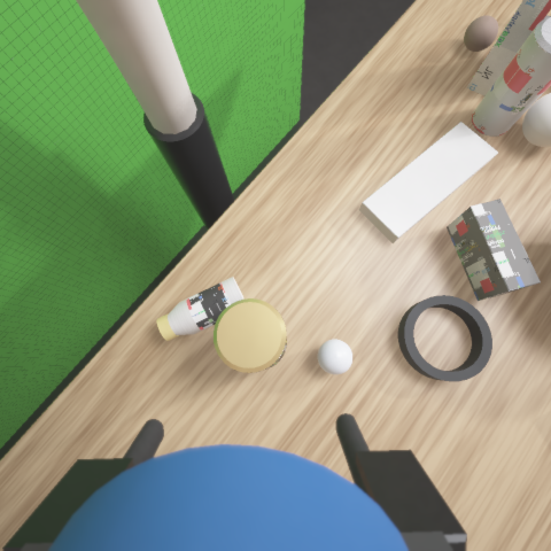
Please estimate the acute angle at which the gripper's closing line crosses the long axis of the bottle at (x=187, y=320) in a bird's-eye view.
24°.
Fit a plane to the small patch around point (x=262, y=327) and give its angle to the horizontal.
0°.
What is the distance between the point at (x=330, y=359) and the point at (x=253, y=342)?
5 inches.
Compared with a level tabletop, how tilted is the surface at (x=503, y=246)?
0°.
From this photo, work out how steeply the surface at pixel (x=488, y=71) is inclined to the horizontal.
90°.
